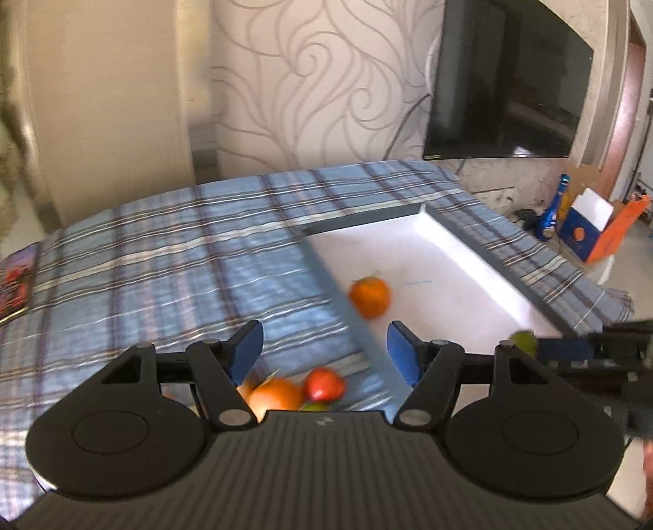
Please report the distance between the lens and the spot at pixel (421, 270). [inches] ~12.9 in.
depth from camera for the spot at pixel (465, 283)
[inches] ~12.3 in.
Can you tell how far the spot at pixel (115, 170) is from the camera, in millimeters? ~422 mm.
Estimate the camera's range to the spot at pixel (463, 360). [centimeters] ~8.9 cm.
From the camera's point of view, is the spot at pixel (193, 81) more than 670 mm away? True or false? False.
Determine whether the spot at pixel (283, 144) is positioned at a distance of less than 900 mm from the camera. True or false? True.
